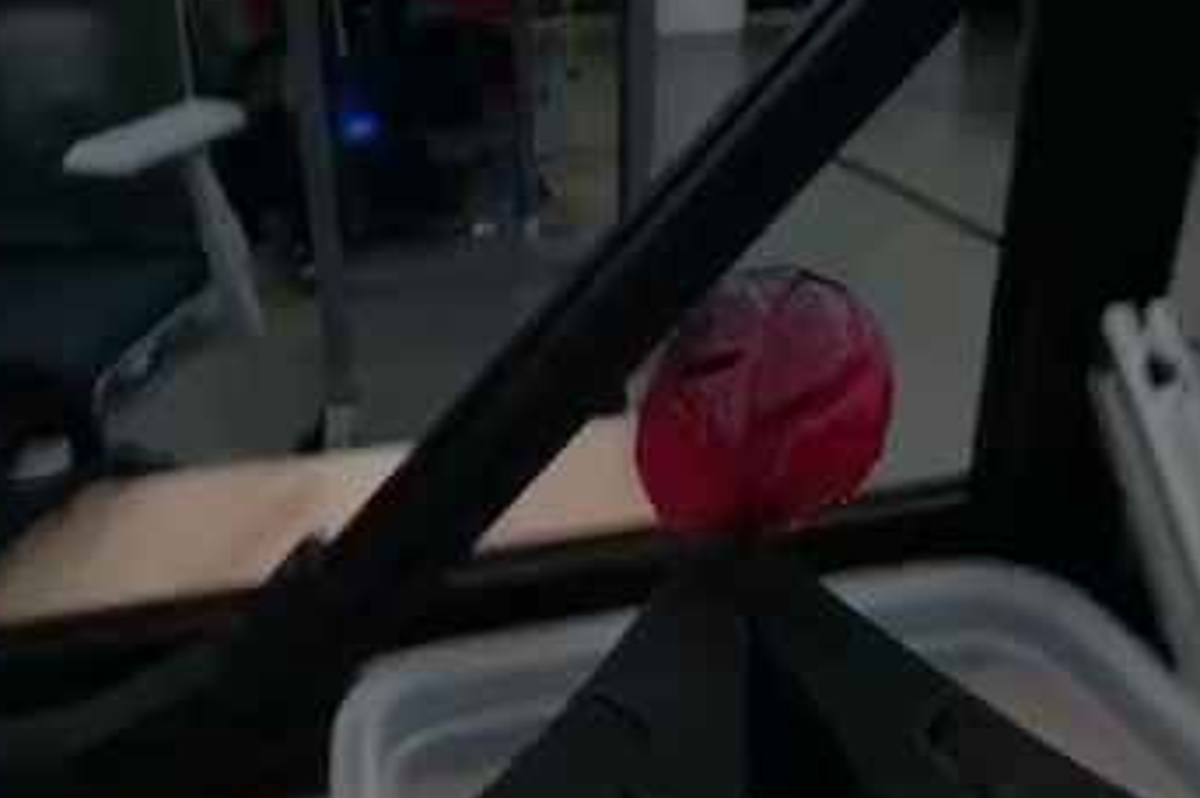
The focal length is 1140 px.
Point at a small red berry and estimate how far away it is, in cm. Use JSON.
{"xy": [767, 404], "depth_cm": 10.3}
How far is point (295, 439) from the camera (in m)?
2.082
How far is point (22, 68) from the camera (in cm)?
166.8
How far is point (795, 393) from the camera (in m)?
0.104
